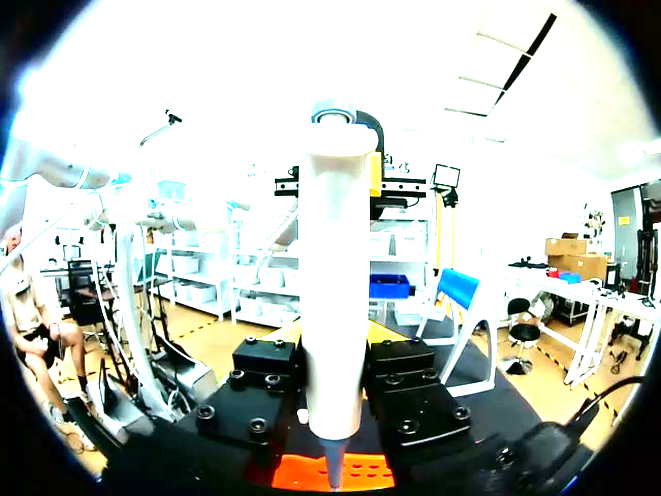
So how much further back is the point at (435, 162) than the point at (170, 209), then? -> ~1.78 metres
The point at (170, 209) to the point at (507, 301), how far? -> ~3.59 metres
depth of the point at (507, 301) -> ~2.24 metres
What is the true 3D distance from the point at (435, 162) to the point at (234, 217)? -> ~2.69 metres
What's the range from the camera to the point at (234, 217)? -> ~2.52 metres
